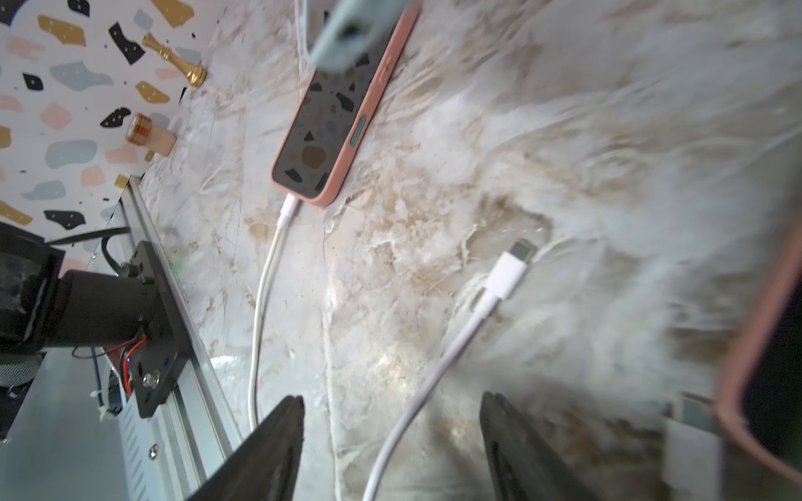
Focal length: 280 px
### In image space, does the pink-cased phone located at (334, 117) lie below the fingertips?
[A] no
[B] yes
[A]

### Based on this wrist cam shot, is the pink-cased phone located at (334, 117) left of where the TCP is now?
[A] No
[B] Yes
[B]

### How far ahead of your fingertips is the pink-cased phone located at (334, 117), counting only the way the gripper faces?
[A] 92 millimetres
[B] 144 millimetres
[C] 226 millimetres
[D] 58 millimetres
[B]

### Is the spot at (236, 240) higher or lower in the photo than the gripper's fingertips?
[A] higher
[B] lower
[A]

